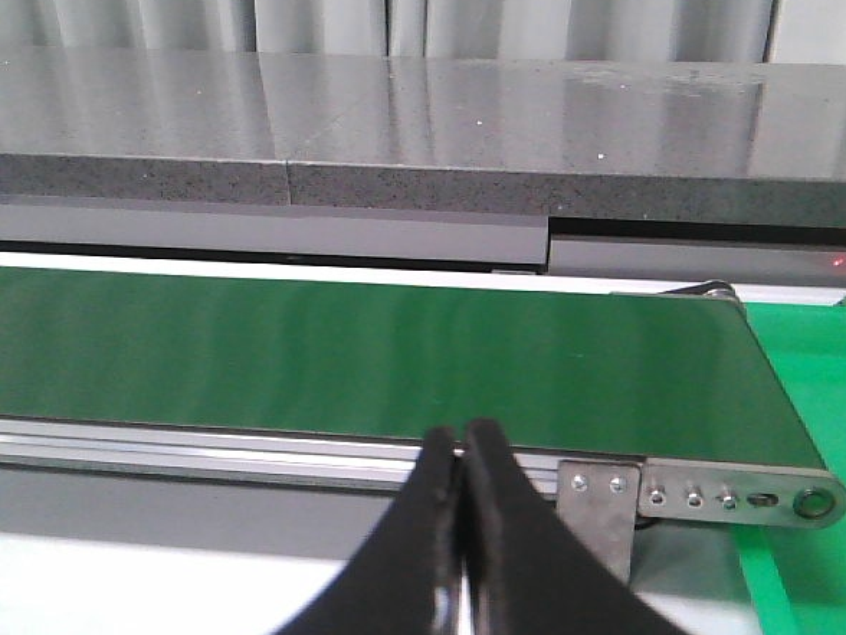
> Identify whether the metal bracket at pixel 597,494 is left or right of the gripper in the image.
right
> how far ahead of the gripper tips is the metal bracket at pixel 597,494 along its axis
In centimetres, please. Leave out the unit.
15.5
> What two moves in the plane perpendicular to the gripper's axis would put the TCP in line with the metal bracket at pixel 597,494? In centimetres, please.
right: 5.7, then down: 11.9
